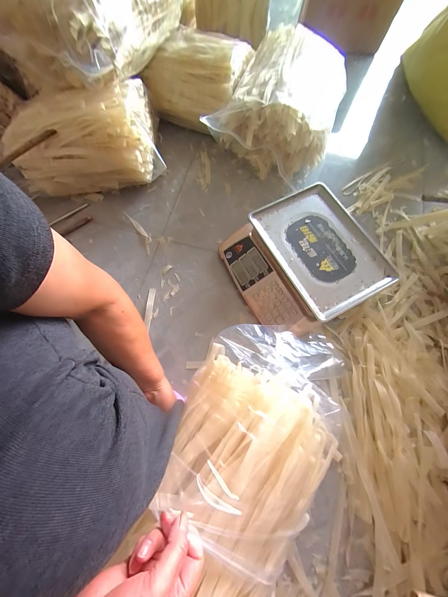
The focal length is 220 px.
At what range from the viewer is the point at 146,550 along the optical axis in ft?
0.702

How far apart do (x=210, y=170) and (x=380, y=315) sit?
0.712 m

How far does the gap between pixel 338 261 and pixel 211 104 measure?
0.647m

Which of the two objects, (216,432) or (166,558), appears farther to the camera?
(216,432)

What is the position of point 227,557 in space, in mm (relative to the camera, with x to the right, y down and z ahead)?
(3, 304, 254)

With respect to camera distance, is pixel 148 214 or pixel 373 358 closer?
pixel 373 358

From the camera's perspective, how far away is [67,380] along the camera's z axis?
18.4cm

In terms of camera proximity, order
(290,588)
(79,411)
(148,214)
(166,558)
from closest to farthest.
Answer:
(79,411), (166,558), (290,588), (148,214)

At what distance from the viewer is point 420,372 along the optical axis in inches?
22.17

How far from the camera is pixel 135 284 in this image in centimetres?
66.5

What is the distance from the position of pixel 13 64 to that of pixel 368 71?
1.425m

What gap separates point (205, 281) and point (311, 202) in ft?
1.211

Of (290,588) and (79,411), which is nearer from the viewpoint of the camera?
(79,411)

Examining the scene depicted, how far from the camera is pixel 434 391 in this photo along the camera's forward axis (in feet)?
1.776

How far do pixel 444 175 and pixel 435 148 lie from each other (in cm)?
10.8

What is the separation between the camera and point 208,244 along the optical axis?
27.56 inches

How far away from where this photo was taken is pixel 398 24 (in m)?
0.973

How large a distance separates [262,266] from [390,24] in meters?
1.231

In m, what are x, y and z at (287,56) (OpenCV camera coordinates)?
(0.177, -0.686, 0.660)

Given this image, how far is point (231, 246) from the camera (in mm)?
651

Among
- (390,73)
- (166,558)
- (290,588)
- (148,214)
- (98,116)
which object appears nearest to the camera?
(166,558)

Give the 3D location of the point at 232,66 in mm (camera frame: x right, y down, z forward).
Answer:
(22, -688, 684)

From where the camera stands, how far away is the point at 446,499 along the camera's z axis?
17.93 inches
